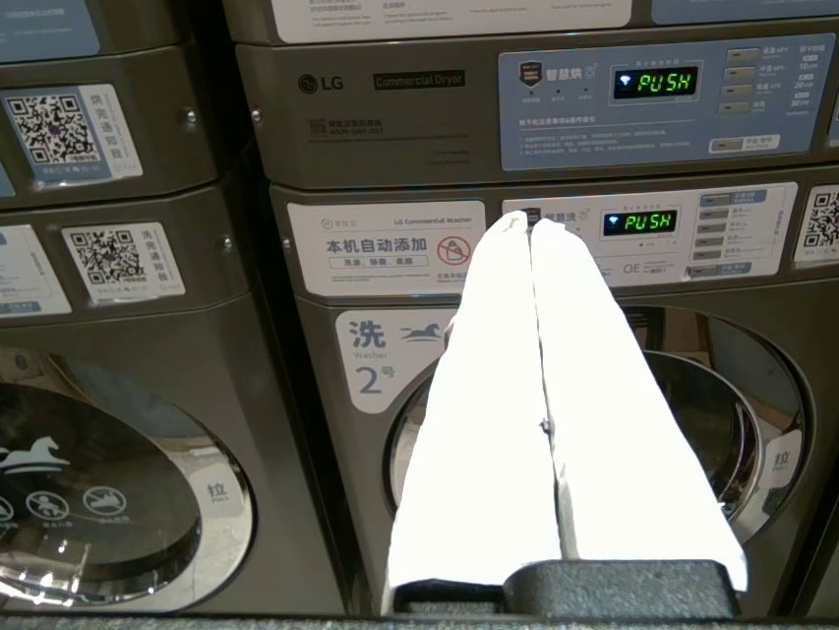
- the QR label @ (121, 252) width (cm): 9.6
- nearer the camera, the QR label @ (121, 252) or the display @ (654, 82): display
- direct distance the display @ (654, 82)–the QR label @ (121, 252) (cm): 52.8
